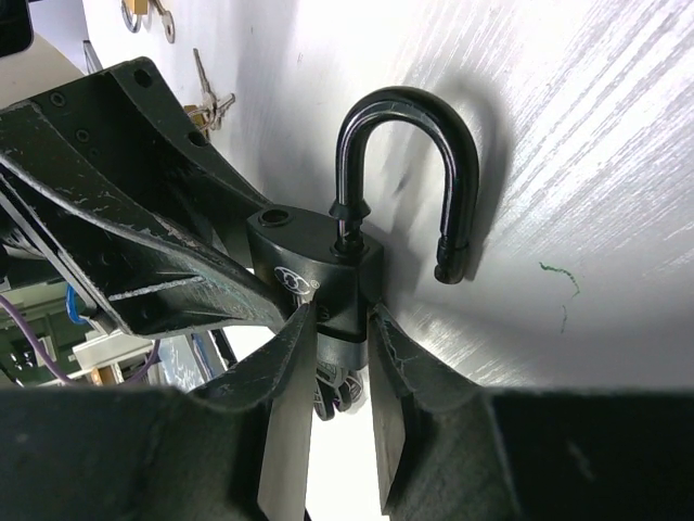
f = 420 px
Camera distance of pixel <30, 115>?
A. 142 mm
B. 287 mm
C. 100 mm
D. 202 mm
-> A
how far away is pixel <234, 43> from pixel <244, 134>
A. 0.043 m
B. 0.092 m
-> A
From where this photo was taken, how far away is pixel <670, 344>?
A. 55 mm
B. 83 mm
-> B
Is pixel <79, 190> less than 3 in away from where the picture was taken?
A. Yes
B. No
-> B
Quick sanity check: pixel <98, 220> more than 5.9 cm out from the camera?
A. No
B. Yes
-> B
